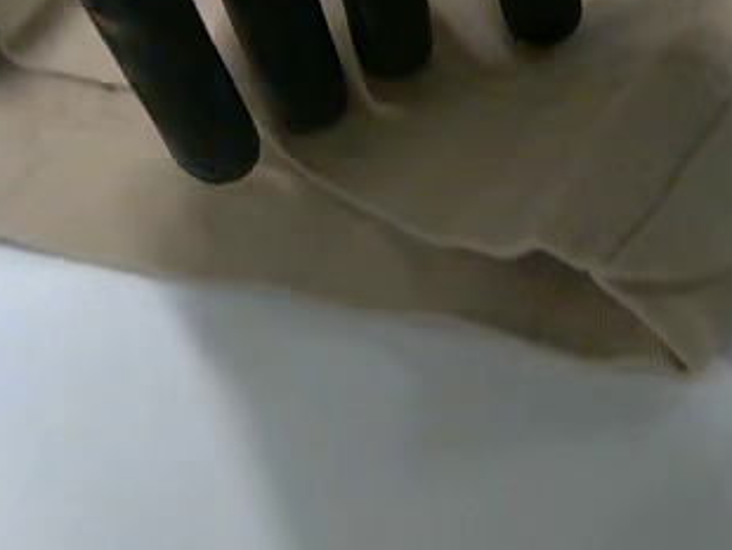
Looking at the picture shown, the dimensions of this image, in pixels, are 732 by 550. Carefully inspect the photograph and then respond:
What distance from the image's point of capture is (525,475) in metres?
0.136

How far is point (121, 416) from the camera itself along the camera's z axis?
16.0cm

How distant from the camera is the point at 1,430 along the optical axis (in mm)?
166

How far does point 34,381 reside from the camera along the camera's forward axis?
0.169 meters

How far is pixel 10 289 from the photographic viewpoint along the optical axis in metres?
0.184

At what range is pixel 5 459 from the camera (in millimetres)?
162

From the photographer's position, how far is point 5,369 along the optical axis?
0.173 meters

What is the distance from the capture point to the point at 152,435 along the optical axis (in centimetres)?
15.6
